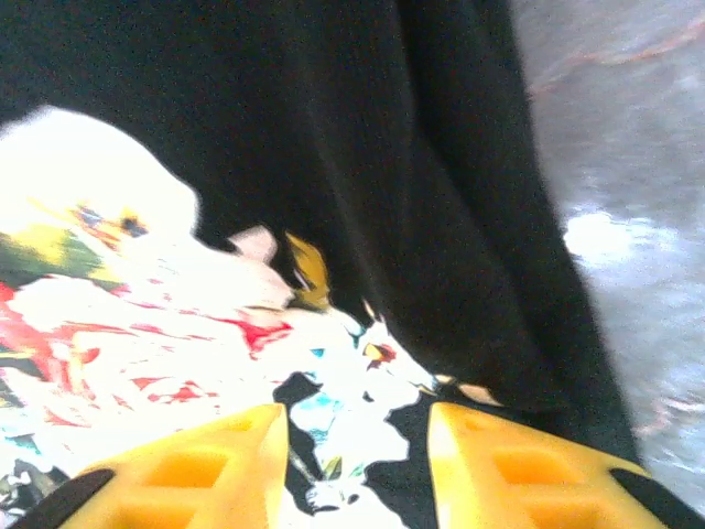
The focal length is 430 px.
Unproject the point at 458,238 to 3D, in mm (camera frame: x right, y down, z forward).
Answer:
(22, -5, 93)

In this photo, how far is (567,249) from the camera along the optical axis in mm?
96

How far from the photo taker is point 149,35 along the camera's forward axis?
0.088 meters

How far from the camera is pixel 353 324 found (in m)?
0.113

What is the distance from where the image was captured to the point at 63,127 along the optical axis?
0.323ft

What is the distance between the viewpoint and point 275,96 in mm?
90

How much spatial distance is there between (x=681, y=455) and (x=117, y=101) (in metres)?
0.171

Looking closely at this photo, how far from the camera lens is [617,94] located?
78 millimetres

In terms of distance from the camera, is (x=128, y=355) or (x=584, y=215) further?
(x=128, y=355)

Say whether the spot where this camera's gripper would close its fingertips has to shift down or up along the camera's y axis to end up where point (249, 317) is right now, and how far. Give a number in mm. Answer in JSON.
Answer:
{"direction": "up", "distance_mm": 20}

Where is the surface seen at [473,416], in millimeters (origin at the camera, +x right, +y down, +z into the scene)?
(22, 30, 82)

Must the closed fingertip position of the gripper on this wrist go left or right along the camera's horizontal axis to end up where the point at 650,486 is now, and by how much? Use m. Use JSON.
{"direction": "right", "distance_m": 0.040}

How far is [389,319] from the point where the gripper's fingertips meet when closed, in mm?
24

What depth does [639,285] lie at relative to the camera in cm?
9.6

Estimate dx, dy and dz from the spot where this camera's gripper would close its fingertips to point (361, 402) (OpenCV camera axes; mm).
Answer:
(1, 6, 32)

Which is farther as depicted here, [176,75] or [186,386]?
[186,386]

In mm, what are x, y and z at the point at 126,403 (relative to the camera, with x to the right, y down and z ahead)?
(-74, 46, 137)

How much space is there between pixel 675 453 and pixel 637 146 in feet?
0.300

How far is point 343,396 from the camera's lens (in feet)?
0.410

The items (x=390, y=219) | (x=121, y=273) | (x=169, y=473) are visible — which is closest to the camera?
(x=169, y=473)

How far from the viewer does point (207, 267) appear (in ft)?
0.363

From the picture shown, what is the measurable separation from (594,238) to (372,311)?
2.09 inches

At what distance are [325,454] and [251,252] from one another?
0.072 metres

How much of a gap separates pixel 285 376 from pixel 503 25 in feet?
0.330

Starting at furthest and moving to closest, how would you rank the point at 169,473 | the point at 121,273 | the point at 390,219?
the point at 121,273
the point at 390,219
the point at 169,473

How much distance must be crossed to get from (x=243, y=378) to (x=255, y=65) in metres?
0.085
